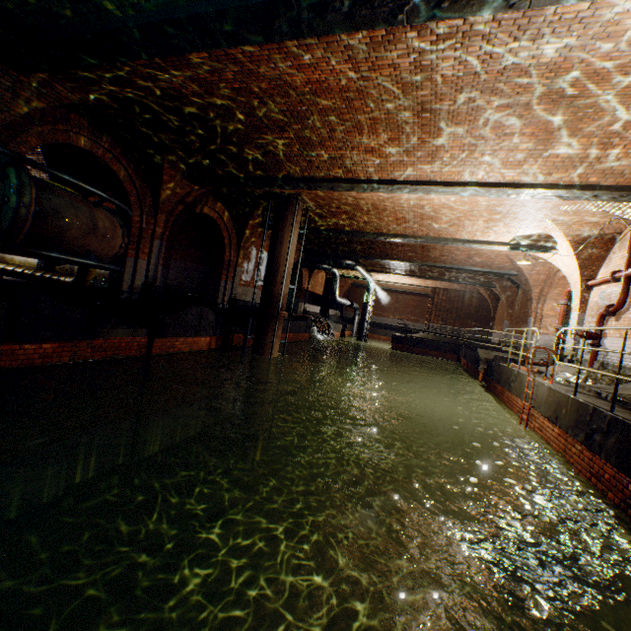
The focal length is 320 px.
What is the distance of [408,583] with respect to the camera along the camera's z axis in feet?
23.9

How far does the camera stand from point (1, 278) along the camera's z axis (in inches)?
282

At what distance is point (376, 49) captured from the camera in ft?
14.8

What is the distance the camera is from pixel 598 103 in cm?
501

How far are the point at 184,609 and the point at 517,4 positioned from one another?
1046cm

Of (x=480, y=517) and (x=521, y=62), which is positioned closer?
(x=521, y=62)

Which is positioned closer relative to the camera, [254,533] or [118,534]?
[118,534]

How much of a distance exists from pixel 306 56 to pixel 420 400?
23.1 metres

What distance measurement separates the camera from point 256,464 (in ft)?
37.4

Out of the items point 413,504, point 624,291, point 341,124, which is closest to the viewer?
point 341,124

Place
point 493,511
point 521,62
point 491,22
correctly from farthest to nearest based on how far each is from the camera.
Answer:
point 493,511, point 521,62, point 491,22

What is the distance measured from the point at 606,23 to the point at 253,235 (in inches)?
529

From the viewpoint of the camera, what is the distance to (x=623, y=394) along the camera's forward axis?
253 inches

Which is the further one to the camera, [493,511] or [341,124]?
[493,511]

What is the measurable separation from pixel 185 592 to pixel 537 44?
10919mm

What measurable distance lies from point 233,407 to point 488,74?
1320cm

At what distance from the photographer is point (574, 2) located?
126 inches

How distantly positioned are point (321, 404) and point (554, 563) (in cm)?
1497

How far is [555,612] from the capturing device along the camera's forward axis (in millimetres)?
5301

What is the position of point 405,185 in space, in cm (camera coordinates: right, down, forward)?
(230, -330, 804)

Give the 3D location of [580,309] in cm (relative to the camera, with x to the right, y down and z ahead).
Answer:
(914, -22, 1090)

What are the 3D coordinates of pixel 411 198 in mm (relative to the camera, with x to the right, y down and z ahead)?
(2995, -3639, 9828)

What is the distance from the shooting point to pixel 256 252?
56.7 ft
